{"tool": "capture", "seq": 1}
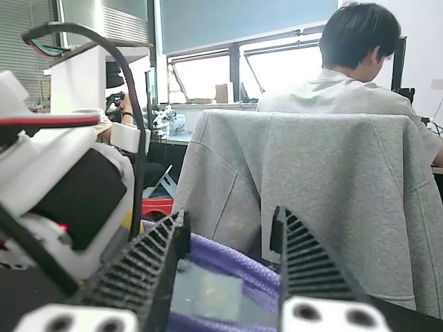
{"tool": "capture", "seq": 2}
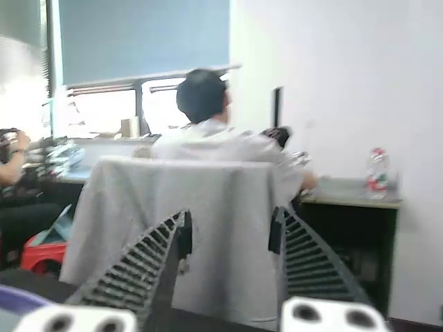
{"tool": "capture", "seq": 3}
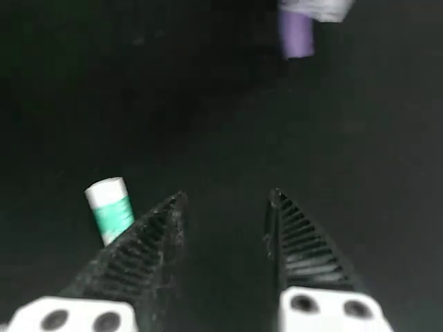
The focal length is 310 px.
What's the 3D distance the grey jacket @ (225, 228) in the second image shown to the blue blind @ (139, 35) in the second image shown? 266.4 centimetres
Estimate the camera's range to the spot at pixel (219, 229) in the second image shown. 72.4 centimetres
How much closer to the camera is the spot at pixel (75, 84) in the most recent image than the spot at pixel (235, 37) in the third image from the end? 272.8 centimetres
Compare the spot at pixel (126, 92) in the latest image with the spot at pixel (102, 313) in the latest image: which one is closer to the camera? the spot at pixel (102, 313) in the latest image
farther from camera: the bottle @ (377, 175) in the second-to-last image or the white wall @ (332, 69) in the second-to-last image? the white wall
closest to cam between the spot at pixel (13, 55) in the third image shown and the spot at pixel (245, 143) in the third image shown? the spot at pixel (13, 55) in the third image shown
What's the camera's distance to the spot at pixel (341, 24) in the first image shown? 83.9 centimetres
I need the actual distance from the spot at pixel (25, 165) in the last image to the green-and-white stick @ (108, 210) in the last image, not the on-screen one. 5.8 centimetres
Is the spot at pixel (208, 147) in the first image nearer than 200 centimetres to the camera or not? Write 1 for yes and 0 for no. 1
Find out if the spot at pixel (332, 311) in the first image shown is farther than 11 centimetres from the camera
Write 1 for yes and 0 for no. 0
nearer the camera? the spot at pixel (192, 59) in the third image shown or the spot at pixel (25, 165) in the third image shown the spot at pixel (25, 165) in the third image shown
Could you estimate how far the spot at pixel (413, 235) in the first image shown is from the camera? 62.1 centimetres
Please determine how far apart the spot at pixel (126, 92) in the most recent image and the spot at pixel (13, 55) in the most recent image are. 6.9 centimetres
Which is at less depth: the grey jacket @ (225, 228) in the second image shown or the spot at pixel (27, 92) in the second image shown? the grey jacket @ (225, 228) in the second image shown
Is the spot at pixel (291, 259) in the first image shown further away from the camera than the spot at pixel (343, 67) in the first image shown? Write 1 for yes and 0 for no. 0
